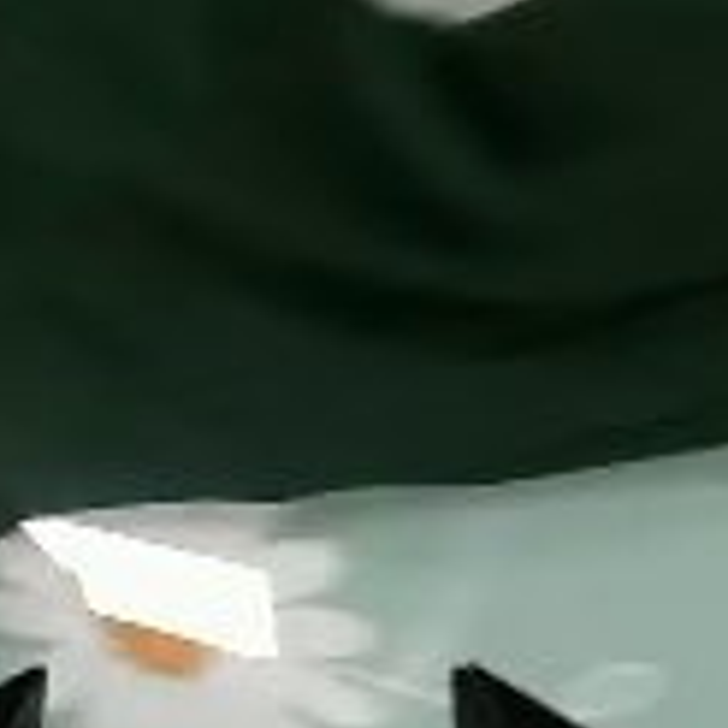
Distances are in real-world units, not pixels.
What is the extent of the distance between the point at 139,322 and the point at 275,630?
8.5 centimetres

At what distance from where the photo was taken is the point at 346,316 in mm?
296

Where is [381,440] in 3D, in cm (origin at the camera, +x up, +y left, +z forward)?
(-1.7, -0.4, 30.4)

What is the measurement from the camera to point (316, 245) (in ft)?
0.96

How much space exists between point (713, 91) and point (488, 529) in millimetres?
105

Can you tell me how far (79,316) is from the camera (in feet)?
1.06

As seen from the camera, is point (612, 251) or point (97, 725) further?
point (97, 725)

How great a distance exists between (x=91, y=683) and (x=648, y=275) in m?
0.20

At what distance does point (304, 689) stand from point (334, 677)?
10 mm

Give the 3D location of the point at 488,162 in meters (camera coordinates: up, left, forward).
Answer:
(0.039, -0.024, 0.271)

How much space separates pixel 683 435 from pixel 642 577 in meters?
0.04

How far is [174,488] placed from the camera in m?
0.33

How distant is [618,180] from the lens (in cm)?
26.2

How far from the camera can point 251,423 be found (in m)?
0.32

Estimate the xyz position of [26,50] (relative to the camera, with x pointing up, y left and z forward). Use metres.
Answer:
(0.070, 0.075, 0.301)

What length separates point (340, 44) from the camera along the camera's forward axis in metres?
0.27

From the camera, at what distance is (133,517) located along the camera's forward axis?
0.34 m

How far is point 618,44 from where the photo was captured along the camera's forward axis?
0.835 feet

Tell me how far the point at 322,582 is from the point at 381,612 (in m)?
0.02
